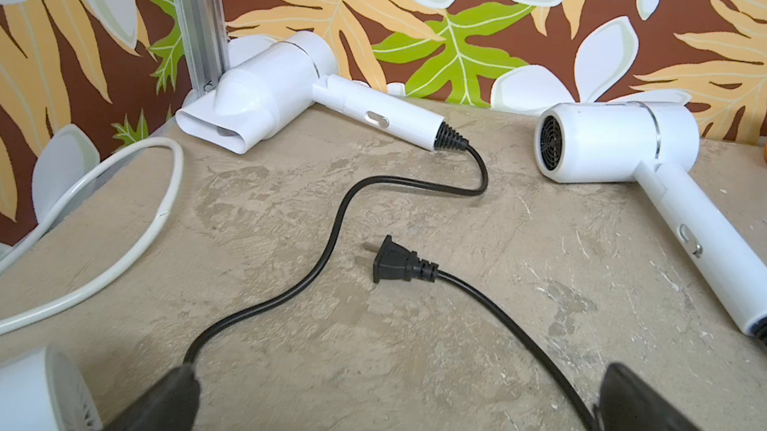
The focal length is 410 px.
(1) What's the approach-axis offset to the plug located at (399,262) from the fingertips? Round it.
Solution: 6 in
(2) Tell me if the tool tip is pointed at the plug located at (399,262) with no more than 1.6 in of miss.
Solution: Nope
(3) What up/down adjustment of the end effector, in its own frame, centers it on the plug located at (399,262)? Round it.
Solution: 3 in down
